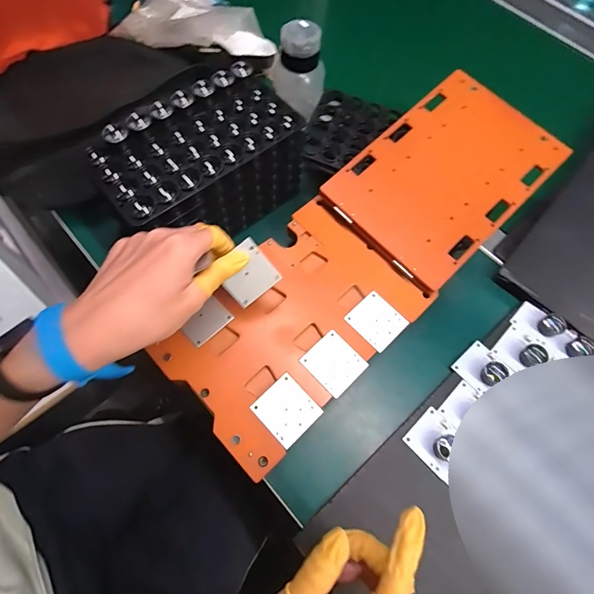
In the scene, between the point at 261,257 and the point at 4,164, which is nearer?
the point at 261,257

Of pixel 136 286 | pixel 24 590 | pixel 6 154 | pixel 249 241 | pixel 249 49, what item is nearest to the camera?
pixel 136 286

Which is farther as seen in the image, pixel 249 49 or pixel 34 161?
pixel 249 49

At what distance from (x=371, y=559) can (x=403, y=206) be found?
12.22 inches

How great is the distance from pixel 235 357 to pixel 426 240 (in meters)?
0.222

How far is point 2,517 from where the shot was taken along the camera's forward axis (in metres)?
0.390

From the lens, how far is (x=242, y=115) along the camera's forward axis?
1.158ft

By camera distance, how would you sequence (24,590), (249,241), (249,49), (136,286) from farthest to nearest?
(249,49)
(24,590)
(249,241)
(136,286)

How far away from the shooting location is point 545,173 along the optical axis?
0.386m

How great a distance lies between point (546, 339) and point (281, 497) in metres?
0.312

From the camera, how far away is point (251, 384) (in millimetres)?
322

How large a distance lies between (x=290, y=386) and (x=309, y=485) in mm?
89

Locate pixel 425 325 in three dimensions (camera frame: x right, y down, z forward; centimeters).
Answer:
(13.8, 3.0, 38.5)

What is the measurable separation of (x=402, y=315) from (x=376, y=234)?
0.287ft

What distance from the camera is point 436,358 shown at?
0.371 meters

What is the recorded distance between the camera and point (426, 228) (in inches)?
14.59

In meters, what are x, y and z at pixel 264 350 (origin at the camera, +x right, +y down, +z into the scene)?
(-0.030, 0.050, 0.335)

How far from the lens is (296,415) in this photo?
312 millimetres

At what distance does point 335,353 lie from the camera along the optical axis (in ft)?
1.100

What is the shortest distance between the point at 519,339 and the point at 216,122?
1.233ft

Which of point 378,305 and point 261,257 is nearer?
point 261,257

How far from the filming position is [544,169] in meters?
0.388

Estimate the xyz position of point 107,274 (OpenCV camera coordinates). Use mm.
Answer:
(-137, -17, 261)
